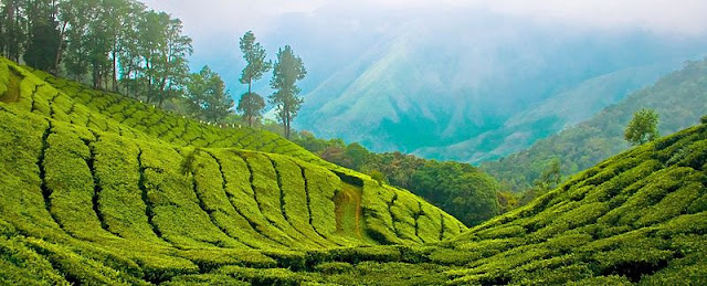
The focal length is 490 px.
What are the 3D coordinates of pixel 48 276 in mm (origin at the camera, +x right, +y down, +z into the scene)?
(-10866, 4755, 17547)

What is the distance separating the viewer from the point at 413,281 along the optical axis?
80.1 feet

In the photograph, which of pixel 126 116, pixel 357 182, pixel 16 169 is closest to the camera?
pixel 16 169

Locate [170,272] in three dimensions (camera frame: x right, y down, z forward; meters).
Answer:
(-8.22, 5.81, 22.19)

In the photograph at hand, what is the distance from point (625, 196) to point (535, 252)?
846cm

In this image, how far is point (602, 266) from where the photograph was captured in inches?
810

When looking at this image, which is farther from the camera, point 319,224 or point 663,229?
point 319,224

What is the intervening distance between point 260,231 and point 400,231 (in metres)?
16.3

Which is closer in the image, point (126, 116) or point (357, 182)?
point (357, 182)

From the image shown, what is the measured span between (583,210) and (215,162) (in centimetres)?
3122

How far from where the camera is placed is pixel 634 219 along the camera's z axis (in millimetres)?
25781

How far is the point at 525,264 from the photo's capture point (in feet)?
77.5

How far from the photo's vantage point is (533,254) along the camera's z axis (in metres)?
24.9

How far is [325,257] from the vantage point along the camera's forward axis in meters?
27.2

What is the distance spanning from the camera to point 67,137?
36.7 metres

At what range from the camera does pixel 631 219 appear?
2589cm

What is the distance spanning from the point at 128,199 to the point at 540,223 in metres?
26.9

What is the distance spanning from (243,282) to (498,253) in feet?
47.8

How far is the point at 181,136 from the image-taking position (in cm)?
7731

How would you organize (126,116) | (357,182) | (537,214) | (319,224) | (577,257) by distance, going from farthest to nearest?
1. (126,116)
2. (357,182)
3. (319,224)
4. (537,214)
5. (577,257)

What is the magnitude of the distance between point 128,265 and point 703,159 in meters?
31.5

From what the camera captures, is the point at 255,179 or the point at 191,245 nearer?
the point at 191,245

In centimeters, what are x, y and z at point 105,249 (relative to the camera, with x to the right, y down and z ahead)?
(-1147, 490, 2281)
